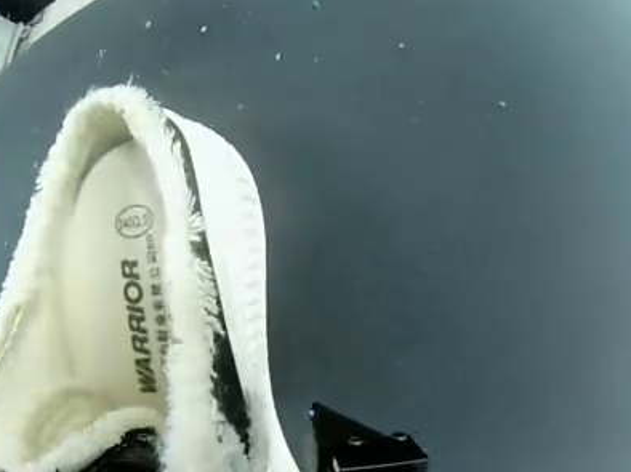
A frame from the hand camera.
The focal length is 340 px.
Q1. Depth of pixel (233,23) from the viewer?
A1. 14cm

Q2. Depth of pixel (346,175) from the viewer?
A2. 13cm

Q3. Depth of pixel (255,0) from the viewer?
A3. 14cm

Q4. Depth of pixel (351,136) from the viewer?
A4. 13cm

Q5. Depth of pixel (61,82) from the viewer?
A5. 15cm

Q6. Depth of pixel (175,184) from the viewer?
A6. 8cm

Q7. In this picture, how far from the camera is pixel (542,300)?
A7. 11cm

